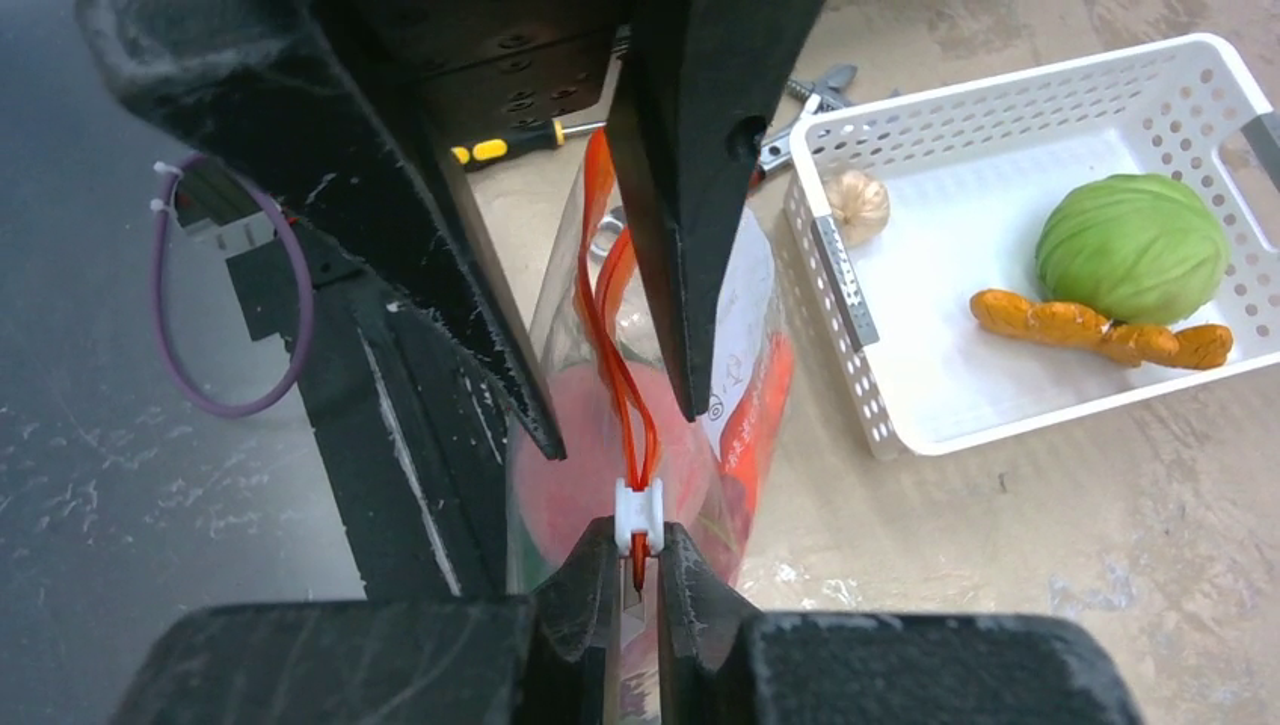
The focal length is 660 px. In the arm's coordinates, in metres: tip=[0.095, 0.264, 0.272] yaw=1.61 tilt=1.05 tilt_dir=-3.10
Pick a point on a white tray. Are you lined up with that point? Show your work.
White tray: at (966, 227)
Going straight down, the gripper lands at: (642, 568)
Error right in the image ≈ 0.229 m
Error up in the image ≈ 0.227 m
Image right, in the arm's axes = (cos(yaw), sin(yaw)) = (cos(1.61), sin(1.61)) = (-0.039, 0.999)
Image up, in the arm's axes = (-sin(yaw), cos(yaw)) = (-0.999, -0.039)
Move = error right · image right + error up · image up = 0.229 · (-0.039, 0.999) + 0.227 · (-0.999, -0.039) = (-0.236, 0.220) m
Target = tip + move = (0.095, 0.264) + (-0.236, 0.220) = (-0.141, 0.484) m
Distance to move = √((-0.236)² + 0.220²) = 0.323 m
Lined up (within 0.02 m)? 0.323 ≥ 0.02, so no
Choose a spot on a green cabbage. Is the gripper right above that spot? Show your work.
Green cabbage: at (1131, 246)
Going straight down, the gripper lands at: (642, 568)
Error right in the image ≈ 0.280 m
Error up in the image ≈ 0.169 m
Image right, in the arm's axes = (cos(yaw), sin(yaw)) = (cos(1.61), sin(1.61)) = (-0.039, 0.999)
Image up, in the arm's axes = (-sin(yaw), cos(yaw)) = (-0.999, -0.039)
Move = error right · image right + error up · image up = 0.280 · (-0.039, 0.999) + 0.169 · (-0.999, -0.039) = (-0.180, 0.273) m
Target = tip + move = (0.095, 0.264) + (-0.180, 0.273) = (-0.085, 0.537) m
Distance to move = √((-0.180)² + 0.273²) = 0.327 m
Lined up (within 0.02 m)? 0.327 ≥ 0.02, so no
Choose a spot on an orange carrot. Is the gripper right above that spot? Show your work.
Orange carrot: at (1099, 330)
Going straight down, the gripper lands at: (642, 568)
Error right in the image ≈ 0.269 m
Error up in the image ≈ 0.130 m
Image right, in the arm's axes = (cos(yaw), sin(yaw)) = (cos(1.61), sin(1.61)) = (-0.039, 0.999)
Image up, in the arm's axes = (-sin(yaw), cos(yaw)) = (-0.999, -0.039)
Move = error right · image right + error up · image up = 0.269 · (-0.039, 0.999) + 0.130 · (-0.999, -0.039) = (-0.140, 0.264) m
Target = tip + move = (0.095, 0.264) + (-0.140, 0.264) = (-0.045, 0.528) m
Distance to move = √((-0.140)² + 0.264²) = 0.299 m
Lined up (within 0.02 m)? 0.299 ≥ 0.02, so no
